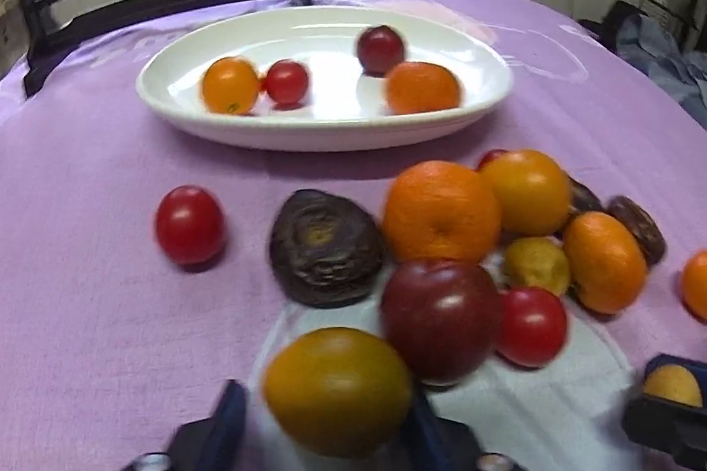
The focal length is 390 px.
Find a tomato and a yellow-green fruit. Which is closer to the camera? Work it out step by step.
Tomato: at (188, 217), depth ≈ 14.4 cm
Yellow-green fruit: at (336, 387), depth ≈ 9.5 cm
Depths: 9.5 < 14.4
Closer: yellow-green fruit
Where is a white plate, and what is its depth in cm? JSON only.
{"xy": [336, 102], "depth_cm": 22.8}
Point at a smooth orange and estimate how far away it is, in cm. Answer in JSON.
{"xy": [442, 212], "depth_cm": 12.7}
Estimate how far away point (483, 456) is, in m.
0.077
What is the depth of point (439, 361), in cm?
10.9
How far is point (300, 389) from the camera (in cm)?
9.8
